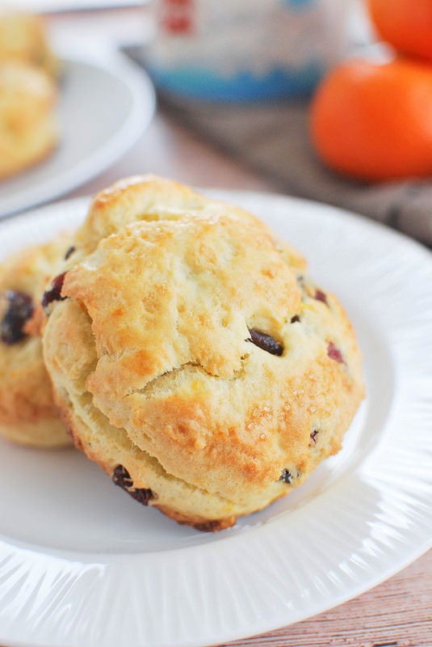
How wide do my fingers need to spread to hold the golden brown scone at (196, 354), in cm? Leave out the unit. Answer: 7.4
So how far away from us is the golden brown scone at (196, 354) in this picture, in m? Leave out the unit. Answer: 0.232
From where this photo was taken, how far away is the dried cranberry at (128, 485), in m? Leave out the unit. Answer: 0.237
